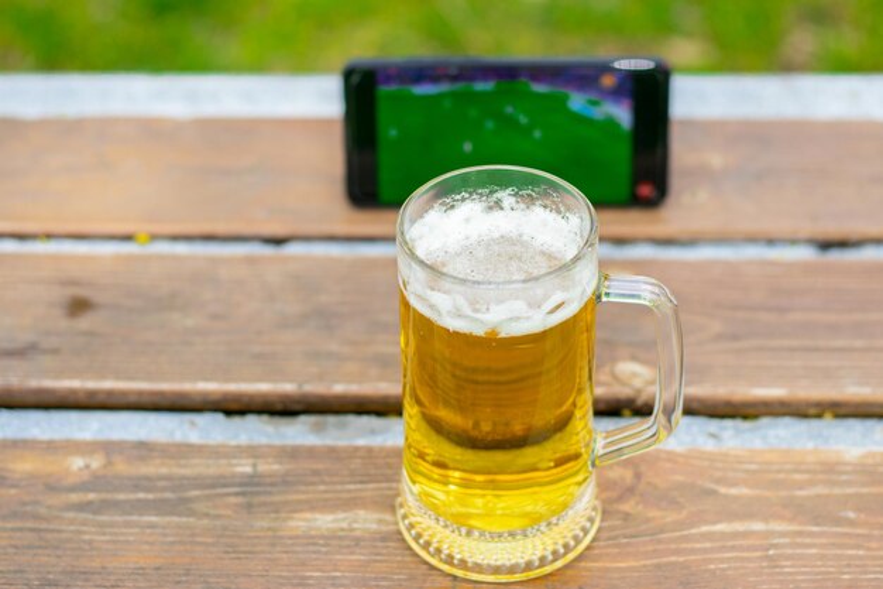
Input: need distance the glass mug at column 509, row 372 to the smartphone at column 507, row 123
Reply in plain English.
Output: I get 27.5 cm.
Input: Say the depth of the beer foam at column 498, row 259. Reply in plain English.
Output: Estimated at 76.2 cm.
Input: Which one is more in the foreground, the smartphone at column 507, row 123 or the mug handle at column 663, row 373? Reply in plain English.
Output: That would be the mug handle.
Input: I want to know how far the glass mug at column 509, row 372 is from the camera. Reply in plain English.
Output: Around 73.8 cm.
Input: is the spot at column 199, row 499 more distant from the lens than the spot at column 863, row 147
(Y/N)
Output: N
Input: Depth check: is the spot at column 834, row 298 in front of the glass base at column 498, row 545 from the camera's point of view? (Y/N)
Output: N
